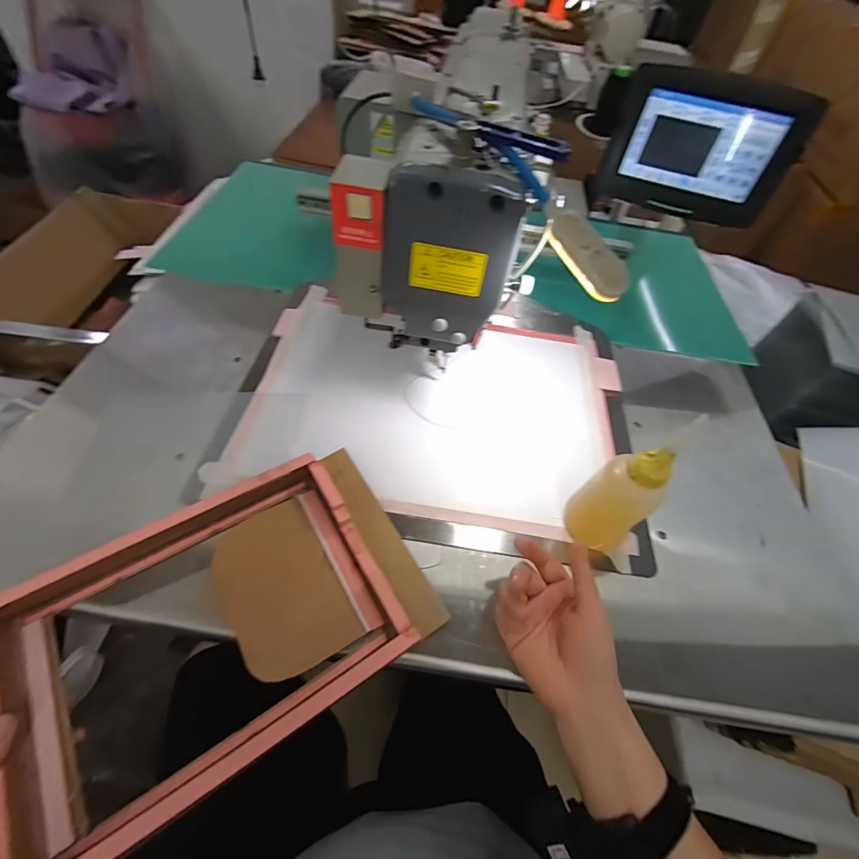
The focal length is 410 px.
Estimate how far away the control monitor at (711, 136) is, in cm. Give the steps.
Edges: (619, 119), (796, 162)
True size ≈ 21.9 cm
Size in the image = √((796 − 619)² + (162 − 119)²) = 182 px
Depth = focal length × true size ÷ size in the image = 410 × 21.9 ÷ 182 = 49.3 cm
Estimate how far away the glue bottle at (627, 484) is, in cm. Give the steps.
Edges: (704, 414), (581, 546)
True size ≈ 16.3 cm
Size in the image = √((704 − 581)² + (546 − 414)²) = 180 px
Depth = focal length × true size ÷ size in the image = 410 × 16.3 ÷ 180 = 37.1 cm
